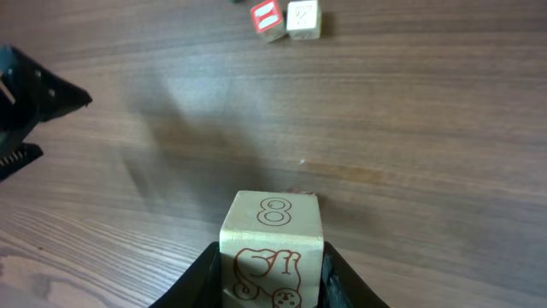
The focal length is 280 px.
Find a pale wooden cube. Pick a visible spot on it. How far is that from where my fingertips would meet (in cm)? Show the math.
Where the fingertips would meet: at (270, 255), depth ≈ 9.5 cm
Pale wooden cube: at (272, 230), depth ≈ 8.3 cm
Ahead = object depth - fingertip depth = 8.3 - 9.5 = -1.2 cm
Right of the fingertips ≈ 0.1 cm
Down from the fingertips ≈ -1.2 cm
Straight-line distance = √(ahead² + right² + down²) = √((-1.2)² + 0.1² + (-1.2)²) = 1.7 cm
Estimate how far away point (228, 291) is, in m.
0.086
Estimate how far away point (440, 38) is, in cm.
27.3
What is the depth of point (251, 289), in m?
0.085
